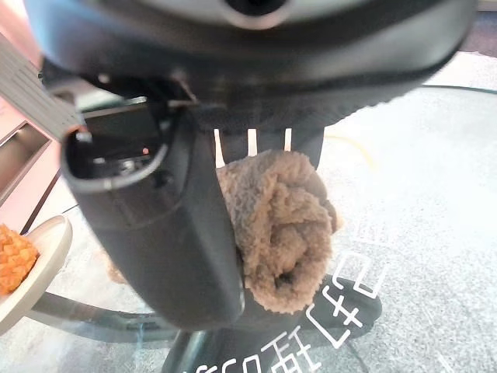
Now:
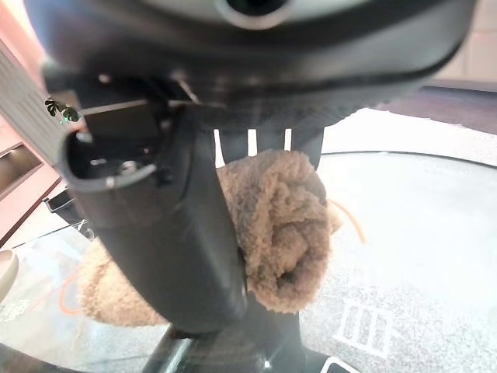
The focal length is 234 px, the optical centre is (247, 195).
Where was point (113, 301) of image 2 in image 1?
hidden
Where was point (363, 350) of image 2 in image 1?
[359, 240]
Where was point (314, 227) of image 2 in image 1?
moved
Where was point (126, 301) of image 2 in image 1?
hidden
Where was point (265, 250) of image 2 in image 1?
moved
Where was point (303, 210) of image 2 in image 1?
moved
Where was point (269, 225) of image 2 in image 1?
moved
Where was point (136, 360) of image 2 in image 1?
hidden
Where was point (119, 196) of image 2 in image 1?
on the gripper
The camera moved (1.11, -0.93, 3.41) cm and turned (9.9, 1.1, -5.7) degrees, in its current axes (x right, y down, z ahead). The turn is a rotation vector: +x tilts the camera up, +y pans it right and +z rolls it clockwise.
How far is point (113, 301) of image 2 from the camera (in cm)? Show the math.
In image 1: hidden, so can't triangulate
Depth ~ 10.4 cm
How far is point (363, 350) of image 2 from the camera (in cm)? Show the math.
In image 1: (359, 240)
Lens distortion: small
Corrected for the turn = (359, 240) rotated by (-9.9, -1.1, 5.7) degrees = (352, 295)
Shift in y = 295 - 350 = -55 px
Pixels from centre = 295 - 195 = 100 px
Depth = (focal length * move down - pixels from centre * move ahead) / shift = (234 * (-0.93) - 100 * 3.41) / (-55) = (-217.62 - 341) / (-55) = -558.62 / (-55) = 10.2 cm
